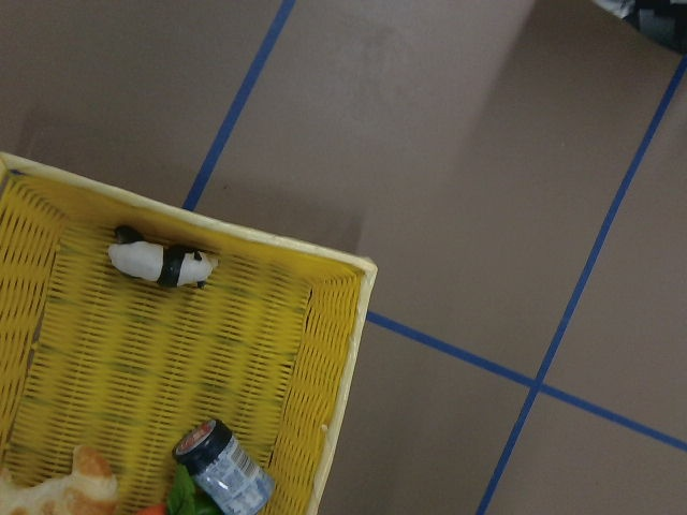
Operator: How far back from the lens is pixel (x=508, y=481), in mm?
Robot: 540 mm
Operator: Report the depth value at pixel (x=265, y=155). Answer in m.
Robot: 0.463 m
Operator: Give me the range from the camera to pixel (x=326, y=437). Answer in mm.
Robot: 413 mm
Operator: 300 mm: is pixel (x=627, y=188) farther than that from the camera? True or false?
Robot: True
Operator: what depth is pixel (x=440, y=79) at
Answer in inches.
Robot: 19.8 in
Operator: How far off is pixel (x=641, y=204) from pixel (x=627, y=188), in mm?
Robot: 27 mm
